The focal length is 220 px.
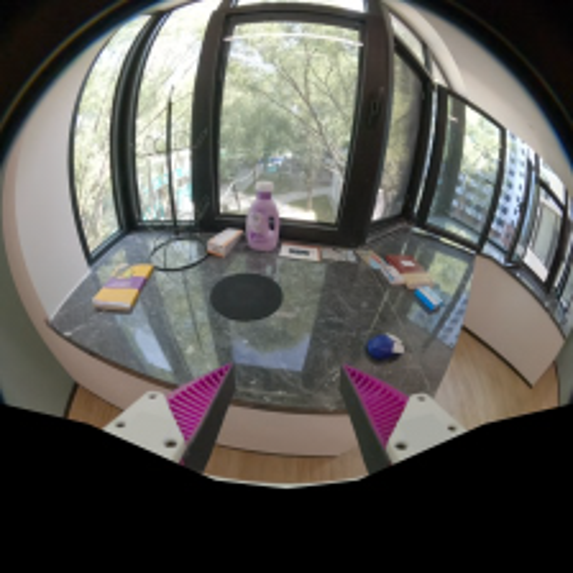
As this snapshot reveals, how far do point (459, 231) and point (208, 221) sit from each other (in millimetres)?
1672

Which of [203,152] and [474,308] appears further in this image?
[474,308]

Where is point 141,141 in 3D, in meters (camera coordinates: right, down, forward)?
(-0.687, -0.682, 0.711)

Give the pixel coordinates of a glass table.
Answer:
(295, 333)

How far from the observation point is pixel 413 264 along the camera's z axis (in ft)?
2.817

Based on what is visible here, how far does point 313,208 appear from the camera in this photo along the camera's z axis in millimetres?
934

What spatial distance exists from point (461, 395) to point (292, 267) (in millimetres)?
1677

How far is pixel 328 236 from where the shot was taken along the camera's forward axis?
94.9cm

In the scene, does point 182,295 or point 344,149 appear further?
point 344,149

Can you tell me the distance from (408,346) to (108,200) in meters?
1.379

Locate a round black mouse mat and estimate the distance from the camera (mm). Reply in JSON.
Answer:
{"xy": [246, 298], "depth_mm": 659}

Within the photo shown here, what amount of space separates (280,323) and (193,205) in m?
0.678

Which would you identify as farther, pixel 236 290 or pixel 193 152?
pixel 193 152

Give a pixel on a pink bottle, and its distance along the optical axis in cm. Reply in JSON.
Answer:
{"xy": [262, 218], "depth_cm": 80.5}

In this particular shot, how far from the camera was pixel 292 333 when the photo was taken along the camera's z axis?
563 mm

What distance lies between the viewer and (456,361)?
1425mm

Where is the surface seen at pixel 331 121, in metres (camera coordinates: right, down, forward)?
(0.175, -0.646, 0.691)

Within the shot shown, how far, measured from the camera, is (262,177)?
2.848 feet

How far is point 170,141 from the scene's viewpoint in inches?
21.95

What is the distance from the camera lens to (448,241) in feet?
4.226
